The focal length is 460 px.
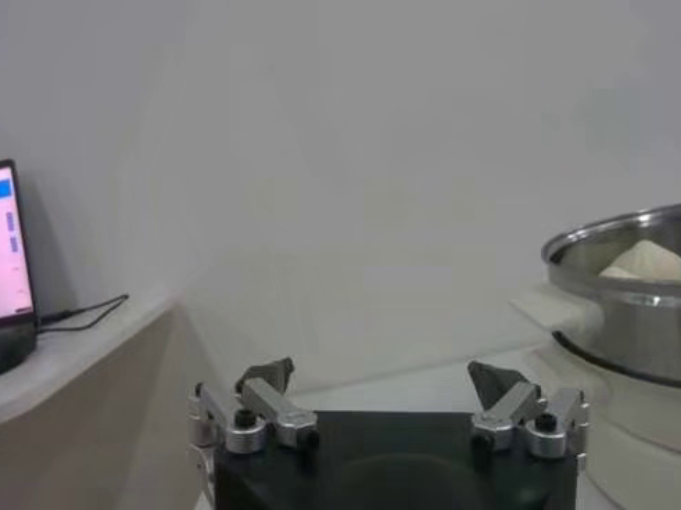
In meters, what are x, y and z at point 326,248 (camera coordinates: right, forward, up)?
(-0.020, 0.707, 0.009)

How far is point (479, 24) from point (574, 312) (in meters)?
0.477

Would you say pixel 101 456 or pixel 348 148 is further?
pixel 101 456

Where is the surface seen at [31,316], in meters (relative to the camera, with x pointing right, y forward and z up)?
(-0.461, 0.702, -0.092)

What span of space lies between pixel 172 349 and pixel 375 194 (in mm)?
414

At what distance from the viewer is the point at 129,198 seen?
2.357 ft

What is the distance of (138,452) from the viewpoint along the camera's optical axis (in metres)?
0.793

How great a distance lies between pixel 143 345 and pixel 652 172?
83.4 centimetres

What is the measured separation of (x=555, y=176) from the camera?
0.661 meters

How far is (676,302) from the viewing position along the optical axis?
0.919ft

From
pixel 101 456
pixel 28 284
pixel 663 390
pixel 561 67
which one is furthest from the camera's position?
pixel 101 456

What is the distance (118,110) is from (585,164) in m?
0.700

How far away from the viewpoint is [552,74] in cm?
63.6

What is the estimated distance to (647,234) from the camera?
47.4 cm

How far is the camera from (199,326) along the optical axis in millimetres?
747

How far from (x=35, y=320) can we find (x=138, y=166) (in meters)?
0.276

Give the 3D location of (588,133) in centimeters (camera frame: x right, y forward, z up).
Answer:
(36.4, 64.5, 17.7)

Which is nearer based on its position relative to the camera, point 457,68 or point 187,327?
point 457,68

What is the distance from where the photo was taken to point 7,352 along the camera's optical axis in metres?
0.522

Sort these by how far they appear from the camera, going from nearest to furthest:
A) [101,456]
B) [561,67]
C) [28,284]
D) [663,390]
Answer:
[663,390] < [561,67] < [28,284] < [101,456]

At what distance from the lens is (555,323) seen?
33.5 centimetres

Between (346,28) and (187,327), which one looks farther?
(187,327)

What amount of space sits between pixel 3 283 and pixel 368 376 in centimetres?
57.2
